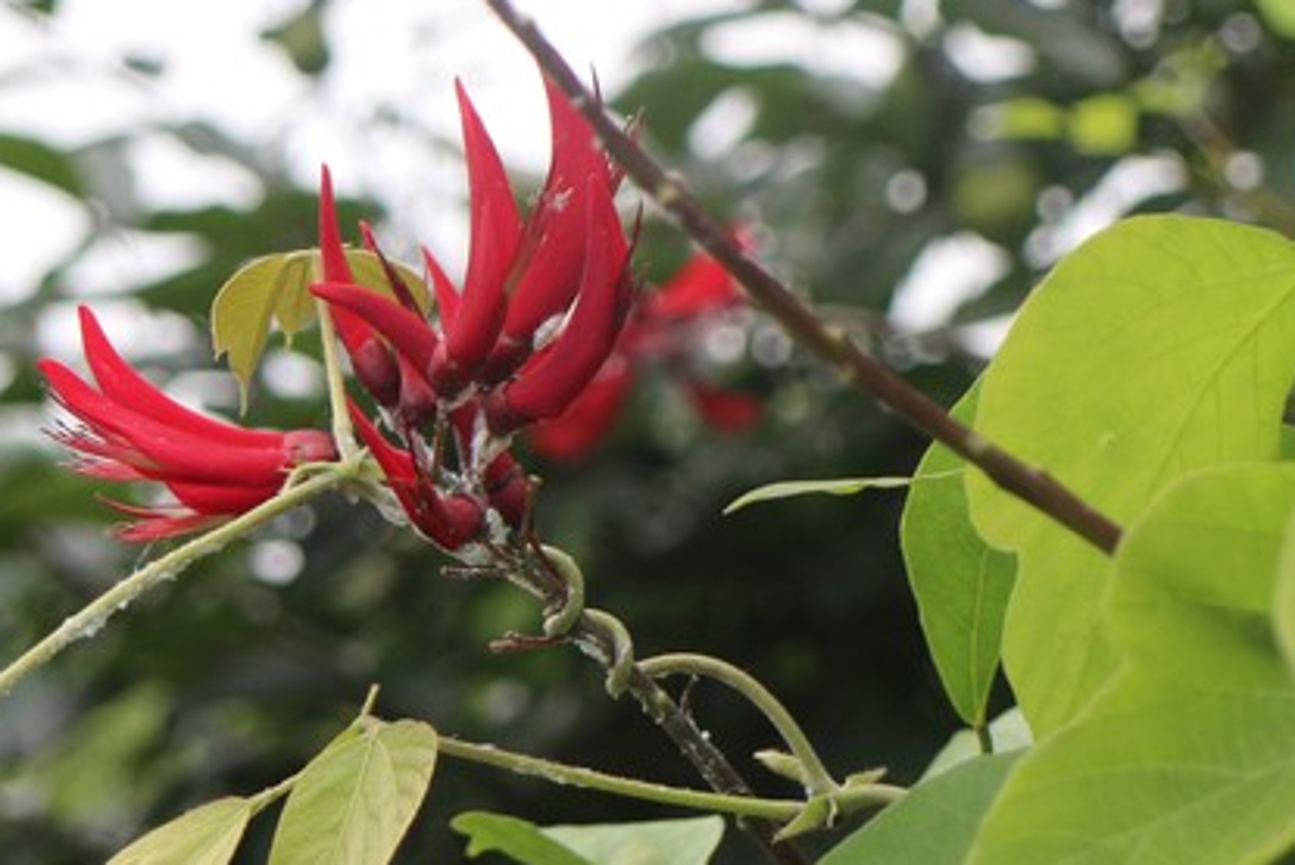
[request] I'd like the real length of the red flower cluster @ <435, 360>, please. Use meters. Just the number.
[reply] 0.124
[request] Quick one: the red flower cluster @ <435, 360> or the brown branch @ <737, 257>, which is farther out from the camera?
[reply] red flower cluster
